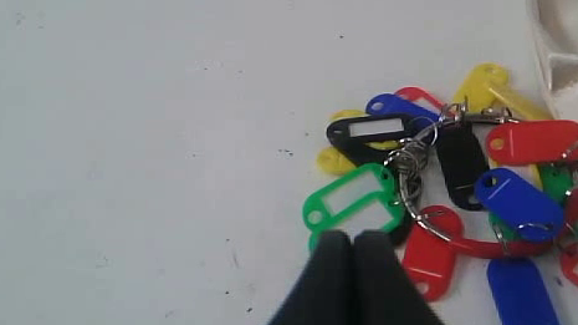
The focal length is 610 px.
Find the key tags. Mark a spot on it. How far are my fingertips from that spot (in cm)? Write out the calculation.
Where the fingertips would meet: at (351, 275), depth ≈ 12.0 cm
Key tags: at (481, 191), depth ≈ 28.4 cm
Forward = object depth − fingertip depth = 28.4 − 12.0 = 16.4 cm
Right of the fingertips ≈ 6.2 cm
Down from the fingertips ≈ 0.5 cm
Total distance = √(forward² + right² + down²) = √(16.4² + 6.2² + 0.5²) = 17.5 cm
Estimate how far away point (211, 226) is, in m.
0.295
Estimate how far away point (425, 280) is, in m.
0.262
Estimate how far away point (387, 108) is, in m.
0.336
